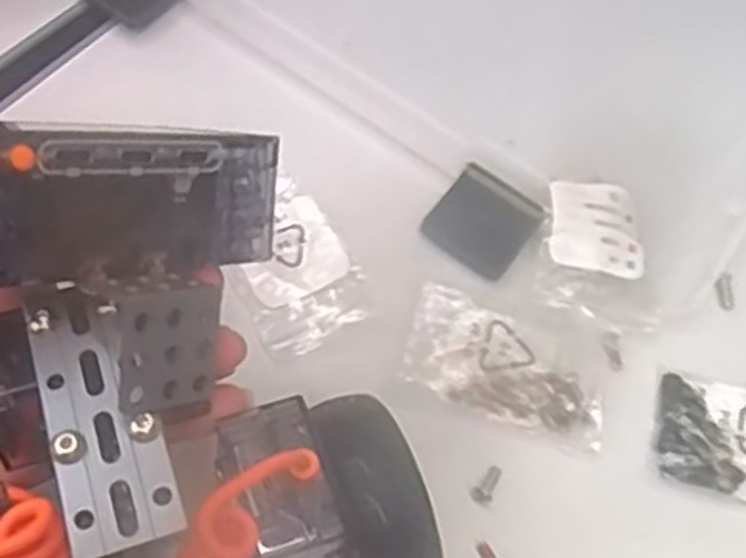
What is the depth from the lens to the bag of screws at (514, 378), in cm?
32.2
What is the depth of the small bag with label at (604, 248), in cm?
34.4
